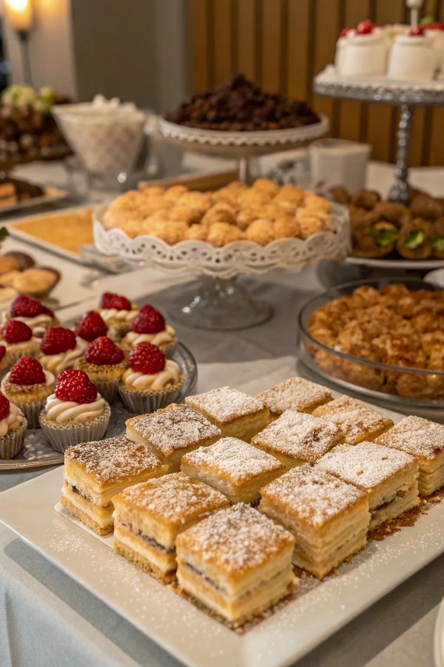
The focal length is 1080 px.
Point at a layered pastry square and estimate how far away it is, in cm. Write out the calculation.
Position in the image: (236, 563)
Edges: (177, 556), (292, 569)
Size in the image = √((292 - 177)² + (569 - 556)²) = 116 px
True size ≈ 8.4 cm
Depth = focal length × true size / size in the image = 1080 × 8.4 / 116 = 78.2 cm
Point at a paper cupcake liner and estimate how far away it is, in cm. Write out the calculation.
Position in the image: (74, 431)
Edges: (45, 435), (107, 425)
Size in the image = √((107 - 45)² + (435 - 425)²) = 63 px
True size ≈ 5.7 cm
Depth = focal length × true size / size in the image = 1080 × 5.7 / 63 = 97.7 cm
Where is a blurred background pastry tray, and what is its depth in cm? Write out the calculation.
Position in the image: (57, 231)
Edges: (8, 229), (92, 232)
Size in the image = √((92 - 8)² + (232 - 229)²) = 84 px
True size ≈ 12.1 cm
Depth = focal length × true size / size in the image = 1080 × 12.1 / 84 = 155.6 cm
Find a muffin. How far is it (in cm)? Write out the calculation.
Position in the image: (74, 411)
Edges: (64, 451), (83, 371)
Size in the image = √((83 - 64)² + (451 - 371)²) = 82 px
True size ≈ 7.5 cm
Depth = focal length × true size / size in the image = 1080 × 7.5 / 82 = 98.8 cm
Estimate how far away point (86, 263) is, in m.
1.43
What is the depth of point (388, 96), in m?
1.32
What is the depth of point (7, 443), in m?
0.96
